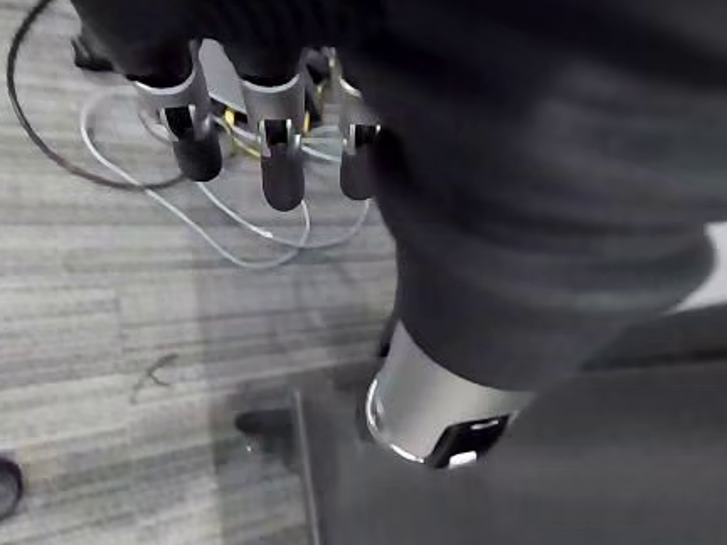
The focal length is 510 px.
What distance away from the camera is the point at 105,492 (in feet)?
1.831

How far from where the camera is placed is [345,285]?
0.768m

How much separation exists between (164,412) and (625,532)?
1.755 ft

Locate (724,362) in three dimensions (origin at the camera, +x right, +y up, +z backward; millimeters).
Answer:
(123, -31, -180)

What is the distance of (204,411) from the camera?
62.6cm

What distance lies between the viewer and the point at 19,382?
543mm

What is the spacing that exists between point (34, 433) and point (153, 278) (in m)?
0.213

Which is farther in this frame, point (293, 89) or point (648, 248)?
point (293, 89)

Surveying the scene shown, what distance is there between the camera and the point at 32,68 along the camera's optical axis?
2.030 feet

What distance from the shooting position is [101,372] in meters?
0.583

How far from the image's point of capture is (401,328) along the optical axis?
80mm

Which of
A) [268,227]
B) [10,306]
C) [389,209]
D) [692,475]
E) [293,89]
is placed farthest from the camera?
[268,227]

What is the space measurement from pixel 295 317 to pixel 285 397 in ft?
0.365

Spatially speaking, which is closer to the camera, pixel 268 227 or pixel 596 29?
pixel 596 29

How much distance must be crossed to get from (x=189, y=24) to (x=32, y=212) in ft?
2.076

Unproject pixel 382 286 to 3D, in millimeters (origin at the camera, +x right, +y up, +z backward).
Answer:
(29, -24, -802)

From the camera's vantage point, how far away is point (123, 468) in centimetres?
57.1

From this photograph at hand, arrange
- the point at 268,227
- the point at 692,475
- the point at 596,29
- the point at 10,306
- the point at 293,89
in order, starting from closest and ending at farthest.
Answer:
the point at 596,29, the point at 293,89, the point at 692,475, the point at 10,306, the point at 268,227

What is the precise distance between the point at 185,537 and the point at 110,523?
0.283ft

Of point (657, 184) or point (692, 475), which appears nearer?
point (657, 184)

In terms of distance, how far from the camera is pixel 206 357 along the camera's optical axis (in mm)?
641

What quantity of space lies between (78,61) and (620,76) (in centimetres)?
76.3

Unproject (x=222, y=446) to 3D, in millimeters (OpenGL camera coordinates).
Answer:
(-177, -219, -628)
